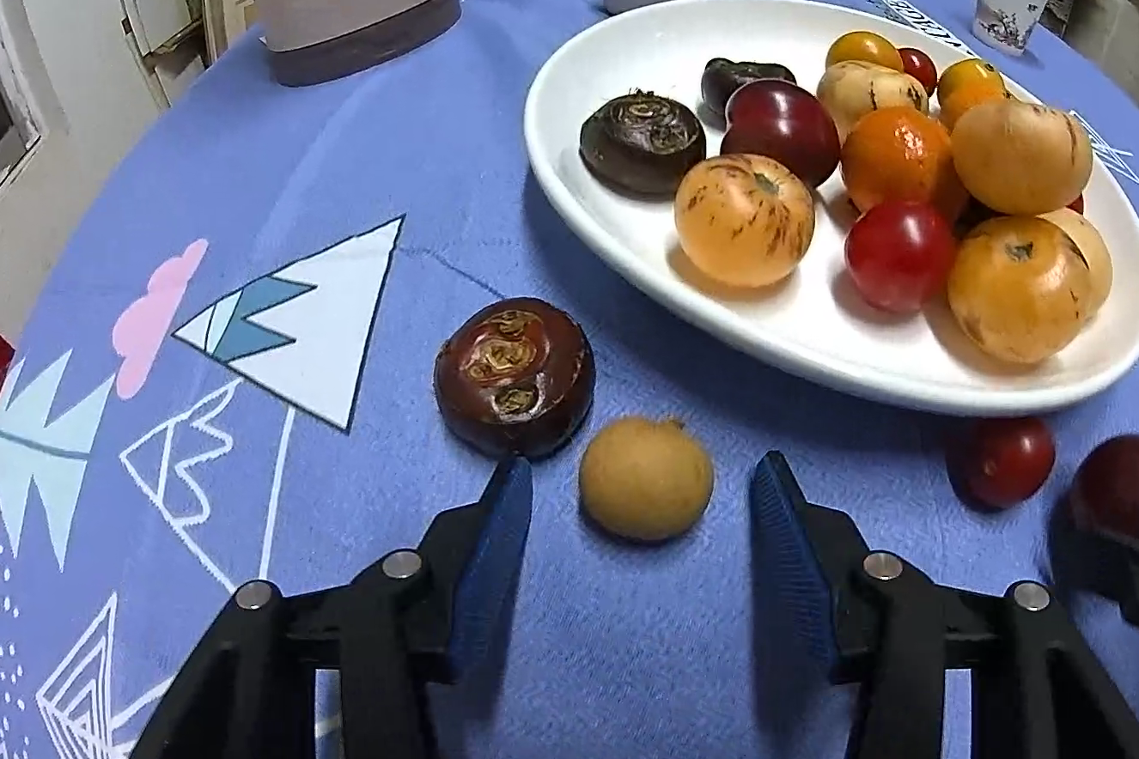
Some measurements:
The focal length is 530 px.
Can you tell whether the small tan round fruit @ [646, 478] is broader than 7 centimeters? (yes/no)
No.

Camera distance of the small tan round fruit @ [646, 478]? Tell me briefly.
The small tan round fruit @ [646, 478] is at a depth of 103 millimeters.

